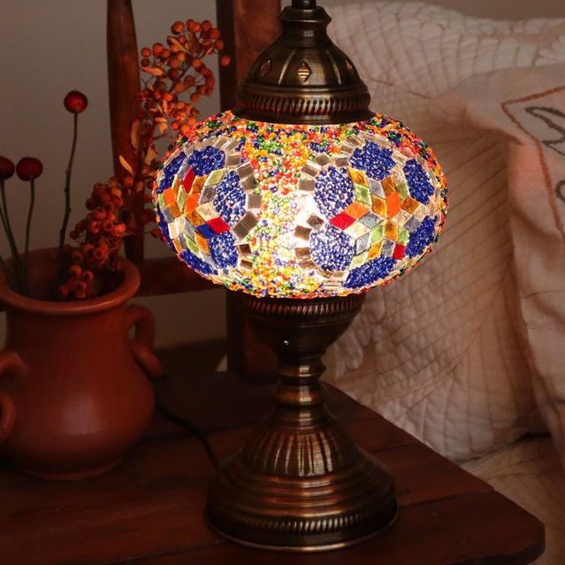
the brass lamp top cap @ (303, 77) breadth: 2.6 in.
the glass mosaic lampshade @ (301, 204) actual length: 6.3 in.
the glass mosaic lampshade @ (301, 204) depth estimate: 36.8 in.
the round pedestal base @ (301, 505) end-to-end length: 4.5 in.
